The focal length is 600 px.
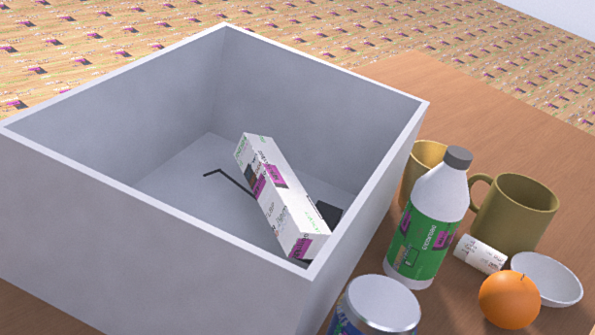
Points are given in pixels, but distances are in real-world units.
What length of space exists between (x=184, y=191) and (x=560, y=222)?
0.577 metres

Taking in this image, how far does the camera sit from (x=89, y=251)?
52.1cm

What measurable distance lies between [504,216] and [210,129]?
1.435 feet

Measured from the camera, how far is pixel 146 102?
0.709 meters

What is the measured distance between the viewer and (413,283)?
0.711 metres

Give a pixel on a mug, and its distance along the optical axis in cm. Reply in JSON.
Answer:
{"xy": [511, 217], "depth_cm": 78.0}

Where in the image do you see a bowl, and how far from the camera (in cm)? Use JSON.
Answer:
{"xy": [548, 279], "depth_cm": 78.6}

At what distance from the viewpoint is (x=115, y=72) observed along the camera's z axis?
2.092 ft

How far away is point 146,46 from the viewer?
268.1 cm

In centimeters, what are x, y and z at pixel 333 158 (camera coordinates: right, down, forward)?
(5.0, -1.2, 84.5)

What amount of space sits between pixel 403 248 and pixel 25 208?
0.402 m

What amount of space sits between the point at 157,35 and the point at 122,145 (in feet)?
7.321

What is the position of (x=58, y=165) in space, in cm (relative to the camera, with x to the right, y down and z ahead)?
(-19.3, -0.1, 49.0)

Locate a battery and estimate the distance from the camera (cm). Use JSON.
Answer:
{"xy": [479, 255], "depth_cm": 76.1}

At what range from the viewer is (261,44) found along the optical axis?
0.815 metres

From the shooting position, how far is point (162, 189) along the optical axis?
76.5 centimetres

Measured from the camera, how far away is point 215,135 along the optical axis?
90.7 centimetres
